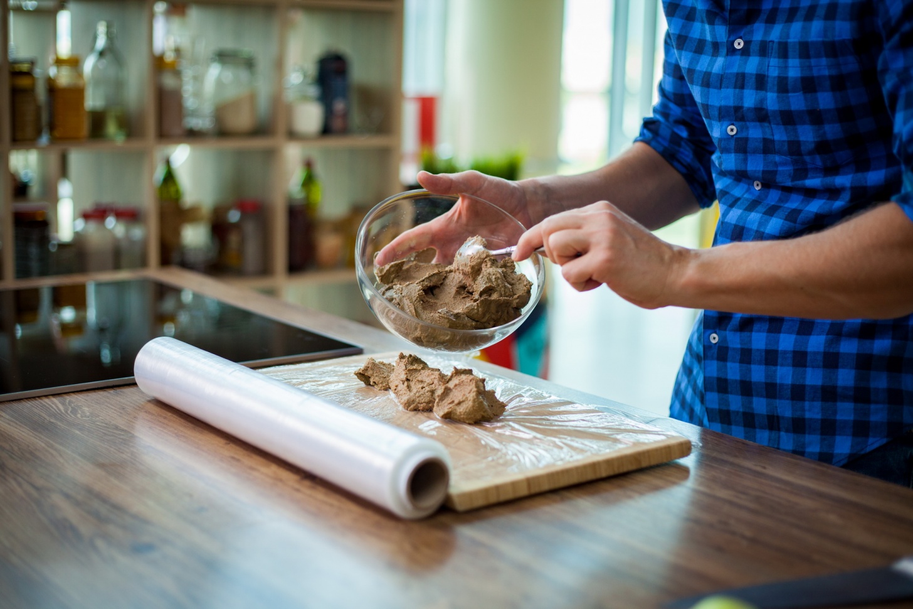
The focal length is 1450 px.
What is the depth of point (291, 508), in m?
1.155
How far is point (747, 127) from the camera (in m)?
1.421
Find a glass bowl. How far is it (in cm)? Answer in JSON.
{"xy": [446, 247], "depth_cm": 146.6}
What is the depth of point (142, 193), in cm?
238.0
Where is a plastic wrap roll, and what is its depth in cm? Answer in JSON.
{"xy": [298, 428], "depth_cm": 119.2}
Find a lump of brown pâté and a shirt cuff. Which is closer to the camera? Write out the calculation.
Lump of brown pâté: pixel (456, 288), depth ≈ 138.4 cm
Shirt cuff: pixel (681, 158), depth ≈ 160.9 cm
Compare the depths: 138.4 < 160.9
Closer to the camera: lump of brown pâté
